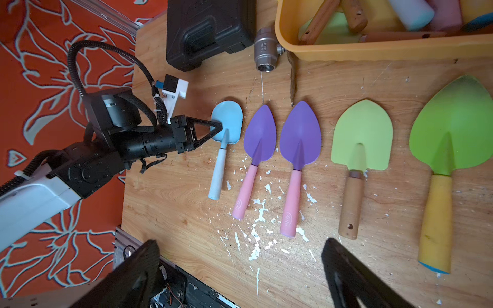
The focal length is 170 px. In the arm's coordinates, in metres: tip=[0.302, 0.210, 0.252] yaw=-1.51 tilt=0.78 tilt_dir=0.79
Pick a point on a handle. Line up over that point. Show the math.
Handle: pixel (317, 22)
Where the gripper would land: (319, 194)
Offset right in the image ≈ 0.013 m
Offset up in the image ≈ 0.254 m
Image right, in the arm's axes = (cos(yaw), sin(yaw)) = (cos(-1.51), sin(-1.51)) = (0.061, -0.998)
Image up, in the arm's axes = (-sin(yaw), cos(yaw)) = (0.998, 0.061)
Move = offset right * image right + offset up * image up = 0.013 * (0.061, -0.998) + 0.254 * (0.998, 0.061) = (0.254, 0.003) m
Target = tip + move = (0.302, 0.210) + (0.254, 0.003) = (0.556, 0.213) m
Length of the move = sqrt(0.254^2 + 0.003^2) = 0.254 m
Lined up before moving (within 0.02 m)? 0.254 >= 0.02, so no
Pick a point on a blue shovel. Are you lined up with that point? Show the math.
Blue shovel: pixel (229, 119)
Where the gripper would land: (319, 194)
Offset right in the image ≈ -0.184 m
Offset up in the image ≈ 0.142 m
Image right, in the arm's axes = (cos(yaw), sin(yaw)) = (cos(-1.51), sin(-1.51)) = (0.061, -0.998)
Image up, in the arm's axes = (-sin(yaw), cos(yaw)) = (0.998, 0.061)
Move = offset right * image right + offset up * image up = -0.184 * (0.061, -0.998) + 0.142 * (0.998, 0.061) = (0.130, 0.192) m
Target = tip + move = (0.302, 0.210) + (0.130, 0.192) = (0.432, 0.402) m
Length of the move = sqrt(0.130^2 + 0.192^2) = 0.232 m
Lined up (within 0.02 m)? 0.232 >= 0.02, so no
